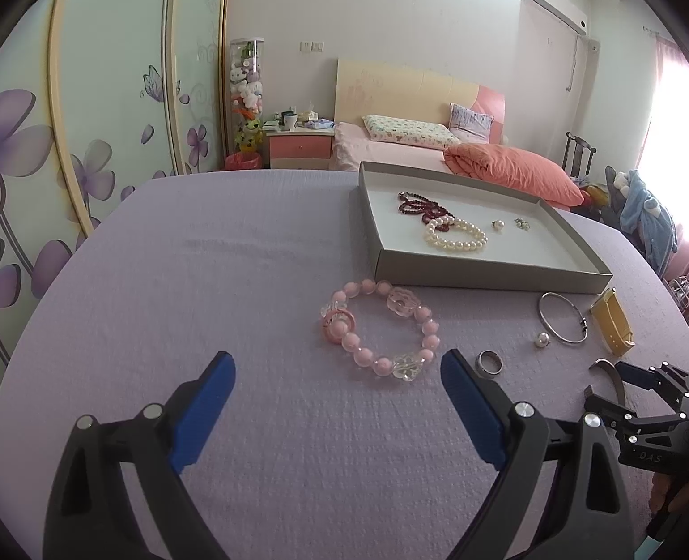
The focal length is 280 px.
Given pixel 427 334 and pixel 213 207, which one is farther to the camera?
pixel 213 207

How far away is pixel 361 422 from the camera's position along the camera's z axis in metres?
0.142

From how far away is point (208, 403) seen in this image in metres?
0.080

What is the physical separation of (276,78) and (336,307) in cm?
217.2

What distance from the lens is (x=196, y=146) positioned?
1401mm

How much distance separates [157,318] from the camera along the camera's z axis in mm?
177

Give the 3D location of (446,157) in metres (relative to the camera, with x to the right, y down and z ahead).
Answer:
(0.608, -0.728, 1.442)

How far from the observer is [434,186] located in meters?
0.371

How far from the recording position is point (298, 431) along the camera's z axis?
134 mm

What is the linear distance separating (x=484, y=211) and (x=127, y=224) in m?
0.492

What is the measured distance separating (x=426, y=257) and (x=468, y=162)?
1346 millimetres

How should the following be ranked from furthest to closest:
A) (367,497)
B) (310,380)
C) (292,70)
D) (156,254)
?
1. (292,70)
2. (156,254)
3. (310,380)
4. (367,497)

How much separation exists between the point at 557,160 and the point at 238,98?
3.227m

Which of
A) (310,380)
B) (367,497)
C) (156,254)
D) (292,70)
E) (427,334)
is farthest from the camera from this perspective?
(292,70)

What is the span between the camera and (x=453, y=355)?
10.0 cm

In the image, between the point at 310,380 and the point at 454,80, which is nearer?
the point at 310,380

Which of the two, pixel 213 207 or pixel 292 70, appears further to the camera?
pixel 292 70

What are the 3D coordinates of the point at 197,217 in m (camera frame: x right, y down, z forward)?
(-0.171, -0.073, 0.282)

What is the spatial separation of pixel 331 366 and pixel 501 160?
1.298 m

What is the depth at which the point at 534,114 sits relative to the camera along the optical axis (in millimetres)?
1859

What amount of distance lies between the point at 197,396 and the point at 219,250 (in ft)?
0.637

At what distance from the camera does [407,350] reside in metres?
0.181

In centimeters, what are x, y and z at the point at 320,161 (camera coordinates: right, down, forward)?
(-16.7, -84.1, 182.0)
